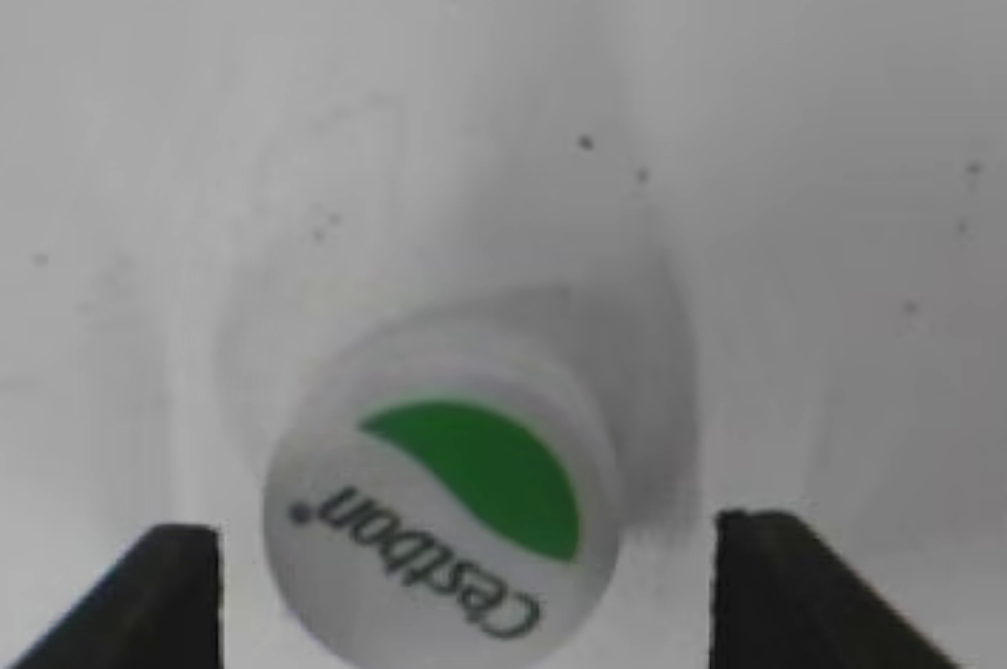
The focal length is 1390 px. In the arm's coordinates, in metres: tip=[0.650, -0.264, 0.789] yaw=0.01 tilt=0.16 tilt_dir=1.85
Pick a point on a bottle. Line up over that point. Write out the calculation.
Bottle: pixel (443, 503)
Spot straight below the gripper: (472, 622)
Offset right in the image: about -0.003 m
Offset up in the image: about 0.013 m
Image right, in the arm's axes = (cos(yaw), sin(yaw)) = (cos(0.01), sin(0.01)) = (1.000, 0.010)
Image up, in the arm's axes = (-sin(yaw), cos(yaw)) = (-0.010, 1.000)
Move = offset right * image right + offset up * image up = -0.003 * (1.000, 0.010) + 0.013 * (-0.010, 1.000) = (-0.003, 0.013) m
Target = tip + move = (0.650, -0.264) + (-0.003, 0.013) = (0.647, -0.251) m
Length of the move = sqrt((-0.003)^2 + 0.013^2) = 0.013 m
Lined up to begin with (within 0.02 m)? 0.013 < 0.02, so yes
